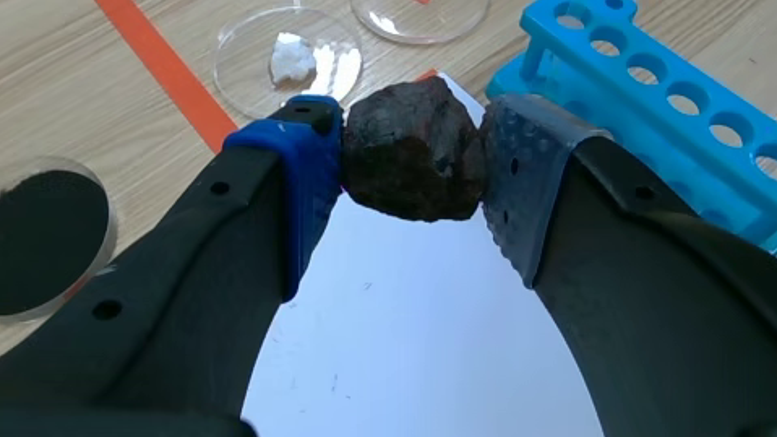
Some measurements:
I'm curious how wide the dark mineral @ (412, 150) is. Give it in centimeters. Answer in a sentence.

Width-wise, the dark mineral @ (412, 150) comes in at 3.2 cm.

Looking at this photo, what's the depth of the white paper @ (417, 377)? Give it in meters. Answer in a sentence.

The camera sees the white paper @ (417, 377) at a depth of 0.289 m.

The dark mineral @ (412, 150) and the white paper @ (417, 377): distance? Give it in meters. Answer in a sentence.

The Euclidean distance from the dark mineral @ (412, 150) to the white paper @ (417, 377) measures 0.188 m.

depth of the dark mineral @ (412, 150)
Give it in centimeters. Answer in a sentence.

The distance from the camera to the dark mineral @ (412, 150) is 13.6 cm.

